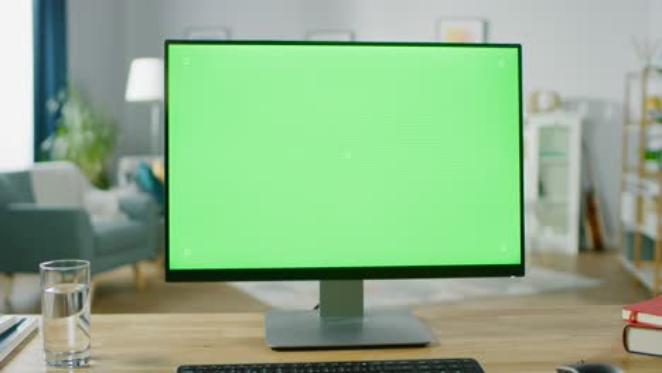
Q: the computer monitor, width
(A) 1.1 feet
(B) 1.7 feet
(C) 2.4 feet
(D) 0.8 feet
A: (B)
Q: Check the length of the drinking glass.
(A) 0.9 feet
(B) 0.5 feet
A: (B)
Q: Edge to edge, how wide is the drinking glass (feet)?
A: 0.2 feet
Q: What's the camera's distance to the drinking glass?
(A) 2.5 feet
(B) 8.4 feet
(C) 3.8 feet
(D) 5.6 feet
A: (D)
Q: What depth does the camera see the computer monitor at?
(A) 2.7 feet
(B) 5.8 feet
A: (B)
